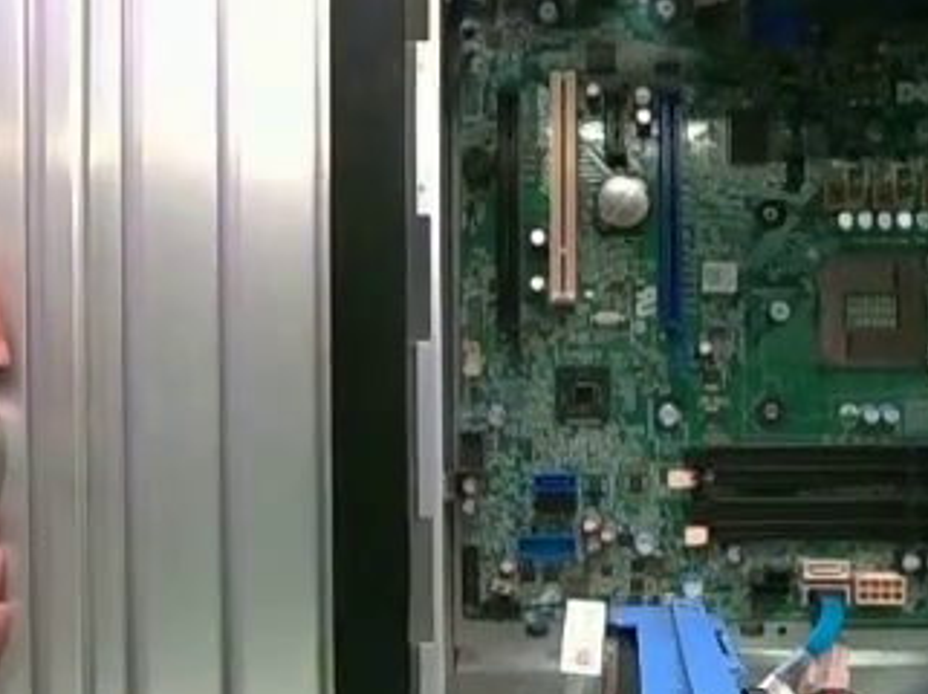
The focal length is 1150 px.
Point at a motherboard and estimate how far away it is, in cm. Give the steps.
Position in the image: (802, 310)
Endpoints: (795, 50), (795, 617)
Size in the image = 617 - 50 = 567 px
True size ~ 21.5 cm
Distance = focal length * true size / size in the image = 1150 * 21.5 / 567 = 43.6 cm
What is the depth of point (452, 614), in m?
0.440
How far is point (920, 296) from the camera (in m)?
0.432
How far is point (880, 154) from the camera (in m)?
0.433
